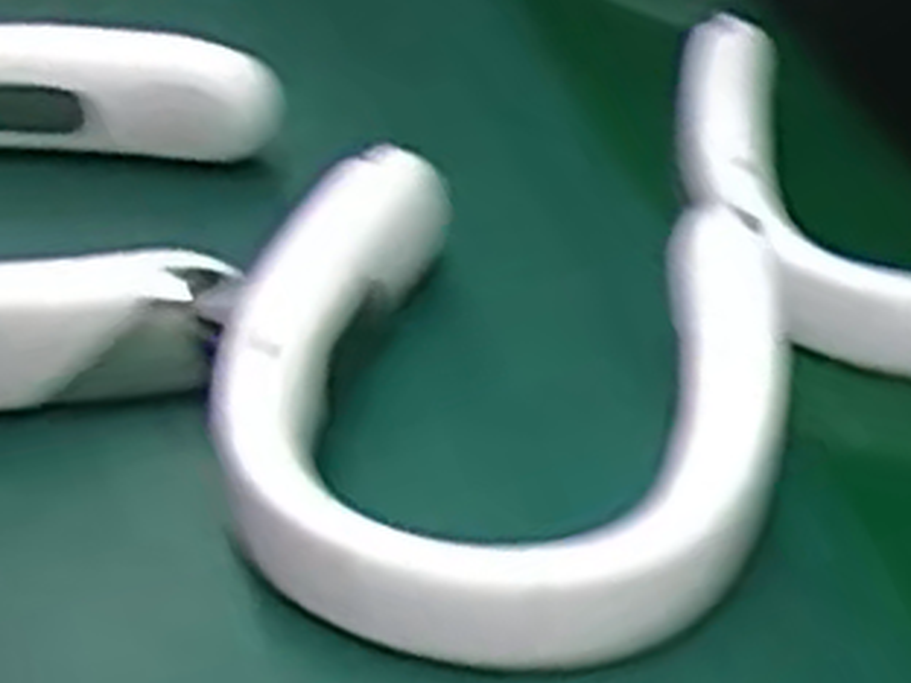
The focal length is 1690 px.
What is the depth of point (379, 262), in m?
0.534
